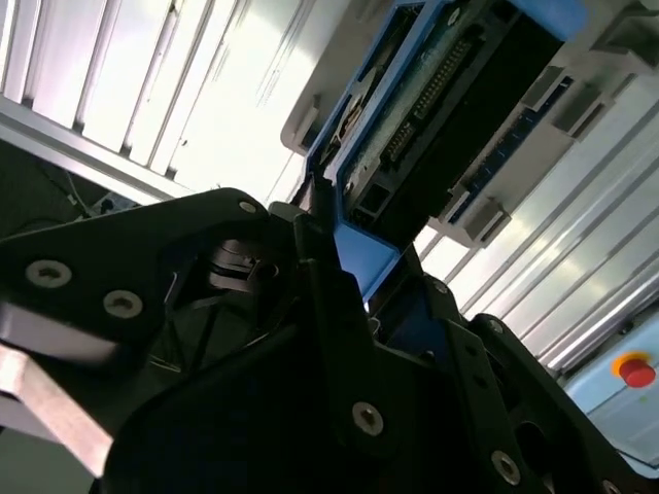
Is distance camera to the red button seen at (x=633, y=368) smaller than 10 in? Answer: no
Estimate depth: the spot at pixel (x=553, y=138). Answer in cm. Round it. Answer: 33 cm
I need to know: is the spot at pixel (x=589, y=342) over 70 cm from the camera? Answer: no
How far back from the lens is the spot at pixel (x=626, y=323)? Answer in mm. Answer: 434 mm
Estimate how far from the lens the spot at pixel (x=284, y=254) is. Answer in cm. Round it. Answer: 10 cm
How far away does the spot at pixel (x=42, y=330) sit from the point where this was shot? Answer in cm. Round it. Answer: 6 cm
